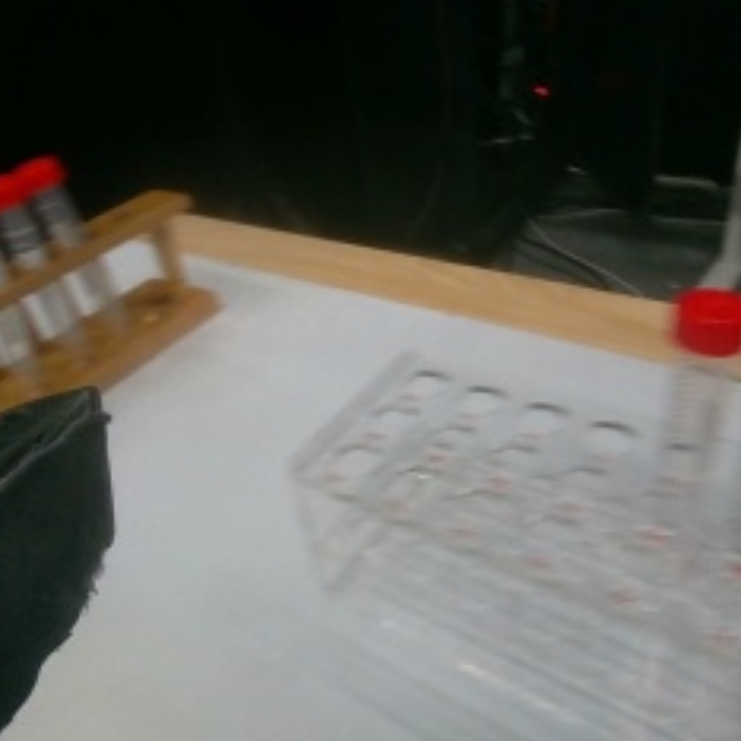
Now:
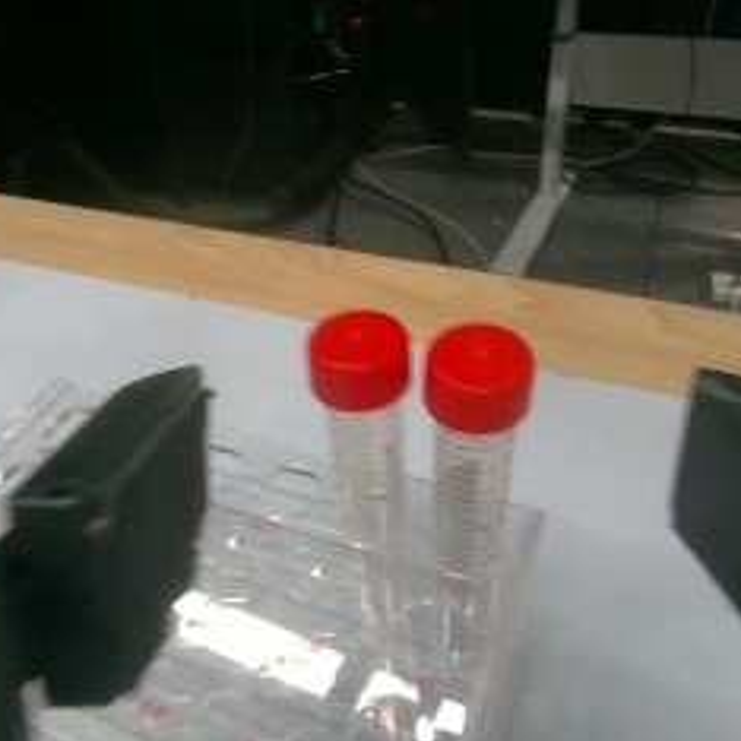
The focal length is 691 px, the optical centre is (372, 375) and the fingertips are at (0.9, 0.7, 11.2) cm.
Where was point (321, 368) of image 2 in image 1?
[688, 323]
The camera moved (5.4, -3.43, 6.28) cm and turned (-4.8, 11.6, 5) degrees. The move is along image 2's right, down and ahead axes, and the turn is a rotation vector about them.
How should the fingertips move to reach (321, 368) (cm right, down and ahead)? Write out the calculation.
Match in image 1: (688, 323)
Lens distortion: small
Corrected for the turn = (688, 323) rotated by (4.8, -11.6, -5) degrees = (526, 250)
Shift in x = 526 - 321 = 205 px
Pixels from centre = 526 - 372 = 154 px
Depth = (focal length * move right - pixels from centre * move ahead) / shift = (691 * 5.4 - 154 * 6.28) / 205 = (3731.4 - 967.12) / 205 = 2764.28 / 205 = 13.5 cm
Right of the camera = (x - centre x) * depth / focal length = (321 - 372) * 13.5 / 691 = -1.0 cm
Down from the camera = (y - centre y) * depth / focal length = (368 - 375) * 13.5 / 691 = -0.1 cm
Offset = (right, down, depth) - fingertips = (-1.0, -0.1, 13.5) - (0.9, 0.7, 11.2) = (-1.9, -0.8, 2.3) cm
Is that point where the fingertips would close? no
